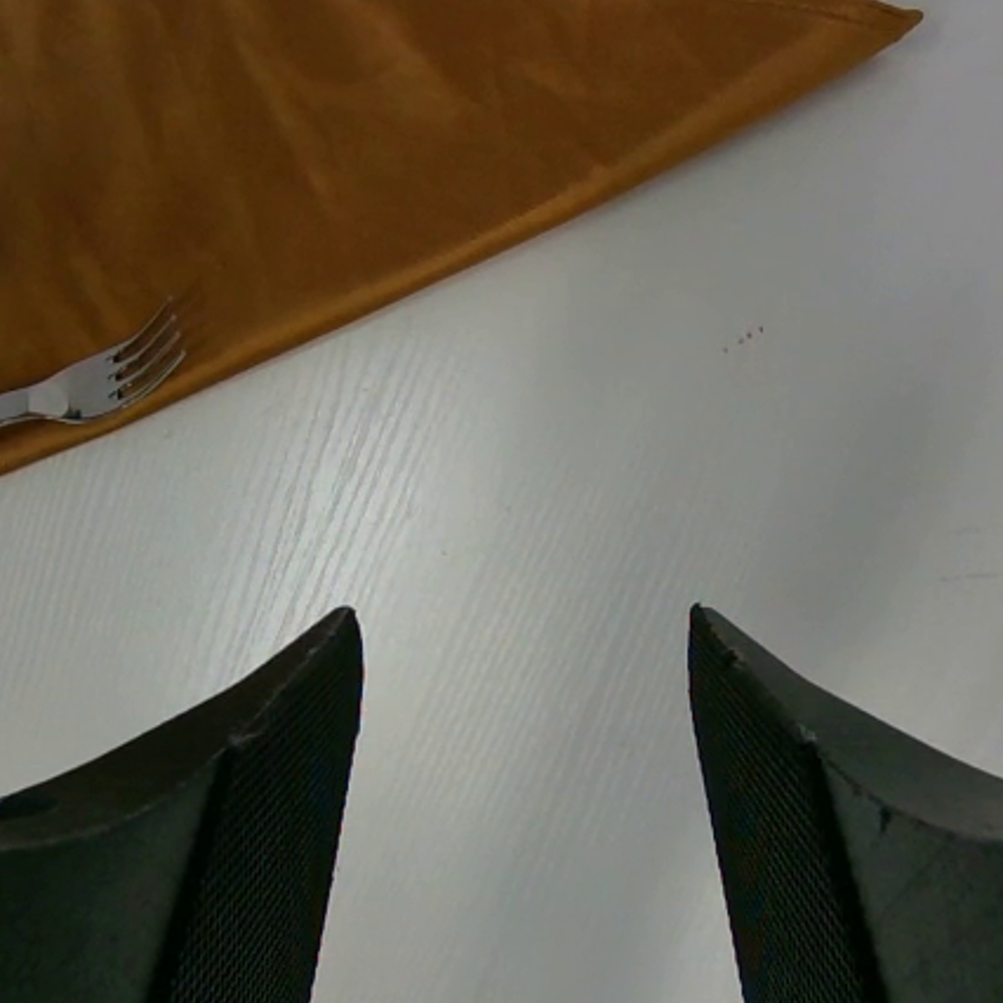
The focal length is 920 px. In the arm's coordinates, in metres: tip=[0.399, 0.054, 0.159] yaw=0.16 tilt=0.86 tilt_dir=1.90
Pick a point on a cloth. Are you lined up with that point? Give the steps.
Cloth: at (52, 130)
Where the gripper would land if lowered vertically: (612, 553)
Offset right in the image ≈ -0.200 m
Offset up in the image ≈ 0.150 m
Image right, in the arm's axes = (cos(yaw), sin(yaw)) = (cos(0.16), sin(0.16)) = (0.987, 0.159)
Image up, in the arm's axes = (-sin(yaw), cos(yaw)) = (-0.159, 0.987)
Move = offset right × image right + offset up × image up = -0.200 × (0.987, 0.159) + 0.150 × (-0.159, 0.987) = (-0.221, 0.116) m
Goal = tip + move = (0.399, 0.054) + (-0.221, 0.116) = (0.178, 0.170) m
Length of the move = √((-0.221)² + 0.116²) = 0.250 m
Lined up (within 0.02 m)? 0.250 ≥ 0.02, so no
